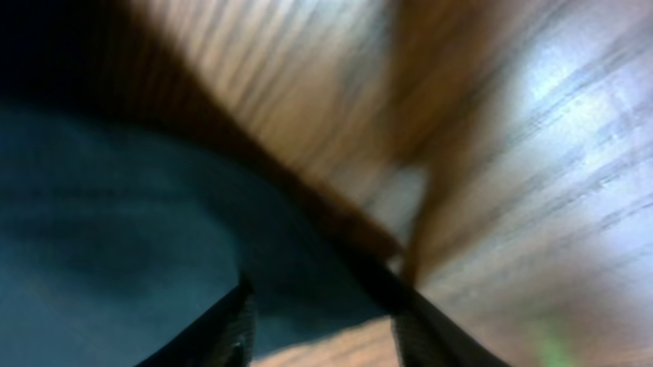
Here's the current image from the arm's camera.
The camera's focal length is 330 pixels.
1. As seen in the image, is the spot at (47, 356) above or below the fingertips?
below
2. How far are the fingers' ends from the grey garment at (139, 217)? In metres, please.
0.054 metres
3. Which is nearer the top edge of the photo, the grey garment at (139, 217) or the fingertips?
the grey garment at (139, 217)
